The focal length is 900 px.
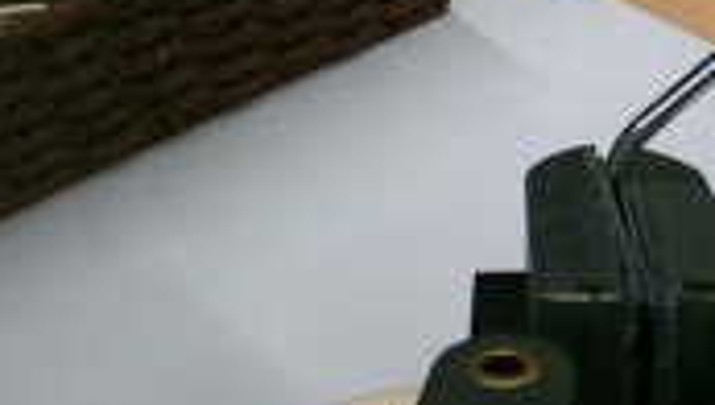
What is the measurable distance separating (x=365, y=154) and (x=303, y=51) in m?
0.06

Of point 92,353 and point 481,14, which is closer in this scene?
point 92,353

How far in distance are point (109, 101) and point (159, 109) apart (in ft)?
0.06

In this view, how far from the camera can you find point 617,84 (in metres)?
0.35

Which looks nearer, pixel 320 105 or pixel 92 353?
pixel 92 353

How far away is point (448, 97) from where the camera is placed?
0.36 metres

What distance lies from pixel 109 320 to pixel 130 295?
0.035 feet

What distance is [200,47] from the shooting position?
1.141 ft

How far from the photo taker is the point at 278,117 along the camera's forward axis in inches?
14.62

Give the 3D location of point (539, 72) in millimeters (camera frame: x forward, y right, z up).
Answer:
(368, 76, 55)

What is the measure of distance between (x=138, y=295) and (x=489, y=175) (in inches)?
4.93

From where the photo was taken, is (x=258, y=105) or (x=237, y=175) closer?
(x=237, y=175)

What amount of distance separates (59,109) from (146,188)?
1.61 inches

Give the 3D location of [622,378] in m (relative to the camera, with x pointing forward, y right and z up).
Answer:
(0.078, 0.024, -0.016)

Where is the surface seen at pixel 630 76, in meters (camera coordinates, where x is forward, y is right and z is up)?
(0.357, 0.113, 0.052)

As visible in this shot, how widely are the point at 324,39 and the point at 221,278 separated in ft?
0.39

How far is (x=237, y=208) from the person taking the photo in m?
0.34

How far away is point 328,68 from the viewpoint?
0.39 meters

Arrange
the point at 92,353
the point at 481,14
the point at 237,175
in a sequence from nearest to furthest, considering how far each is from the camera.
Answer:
the point at 92,353 → the point at 237,175 → the point at 481,14

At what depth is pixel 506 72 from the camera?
37.1cm

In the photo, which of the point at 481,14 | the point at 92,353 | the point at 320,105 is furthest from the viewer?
the point at 481,14

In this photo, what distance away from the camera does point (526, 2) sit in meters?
0.41

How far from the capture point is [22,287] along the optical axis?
0.32m
